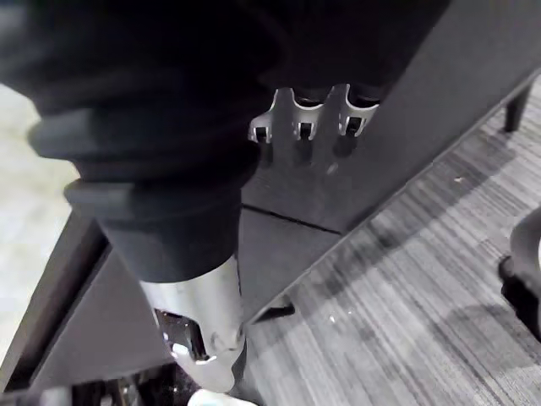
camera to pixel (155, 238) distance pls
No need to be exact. 0.06m.
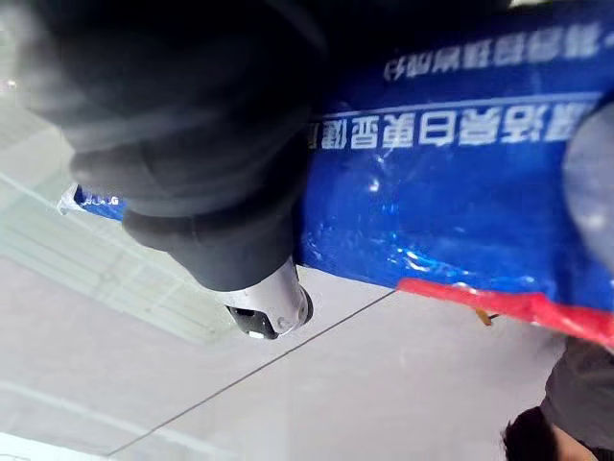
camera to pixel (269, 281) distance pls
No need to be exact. 0.08m.
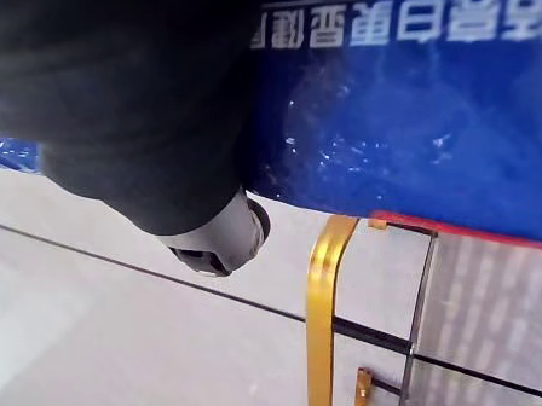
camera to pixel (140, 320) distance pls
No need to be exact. 0.48m.
